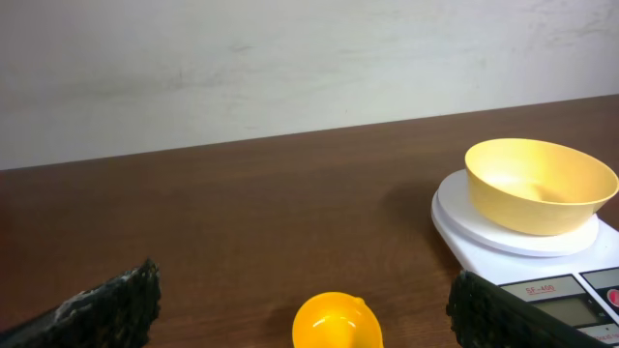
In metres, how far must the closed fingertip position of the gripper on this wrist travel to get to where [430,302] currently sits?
0.22

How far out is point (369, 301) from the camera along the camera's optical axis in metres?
0.28

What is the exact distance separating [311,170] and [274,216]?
12.0 centimetres

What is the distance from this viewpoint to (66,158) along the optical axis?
0.60 m

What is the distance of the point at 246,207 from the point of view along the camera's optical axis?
0.42 meters

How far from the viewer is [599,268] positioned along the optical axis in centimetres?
26.2

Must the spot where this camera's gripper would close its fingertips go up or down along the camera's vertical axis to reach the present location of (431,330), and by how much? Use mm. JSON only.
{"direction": "down", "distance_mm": 92}

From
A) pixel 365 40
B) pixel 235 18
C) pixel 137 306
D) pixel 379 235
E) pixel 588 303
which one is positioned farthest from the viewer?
pixel 365 40

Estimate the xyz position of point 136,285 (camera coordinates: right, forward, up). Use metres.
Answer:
(-0.046, 0.083, -0.030)

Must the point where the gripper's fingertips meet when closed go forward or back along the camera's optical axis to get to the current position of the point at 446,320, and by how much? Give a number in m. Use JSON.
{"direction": "forward", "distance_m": 0.163}

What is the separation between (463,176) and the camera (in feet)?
1.22

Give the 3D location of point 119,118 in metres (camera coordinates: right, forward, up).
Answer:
(-0.351, 0.575, 0.103)

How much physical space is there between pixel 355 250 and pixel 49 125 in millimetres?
599

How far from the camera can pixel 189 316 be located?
0.933 feet

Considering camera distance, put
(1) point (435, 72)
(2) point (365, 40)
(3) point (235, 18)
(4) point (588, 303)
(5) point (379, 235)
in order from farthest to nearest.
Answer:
(1) point (435, 72) → (2) point (365, 40) → (3) point (235, 18) → (5) point (379, 235) → (4) point (588, 303)

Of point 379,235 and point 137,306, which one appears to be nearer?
point 137,306

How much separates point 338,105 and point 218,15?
0.26m

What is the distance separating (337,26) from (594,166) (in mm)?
409

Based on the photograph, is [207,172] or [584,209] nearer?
[584,209]

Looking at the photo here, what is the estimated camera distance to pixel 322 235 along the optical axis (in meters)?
0.36

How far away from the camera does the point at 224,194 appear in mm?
456

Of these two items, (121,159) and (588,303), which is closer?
(588,303)

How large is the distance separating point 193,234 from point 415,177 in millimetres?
309

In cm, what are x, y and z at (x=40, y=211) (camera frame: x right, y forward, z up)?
(-40.1, 46.2, -5.5)

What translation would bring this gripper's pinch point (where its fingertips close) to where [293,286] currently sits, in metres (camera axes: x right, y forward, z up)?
(-0.015, 0.208, -0.075)

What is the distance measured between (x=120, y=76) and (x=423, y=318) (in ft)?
1.92

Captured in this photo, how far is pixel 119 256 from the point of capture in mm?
363
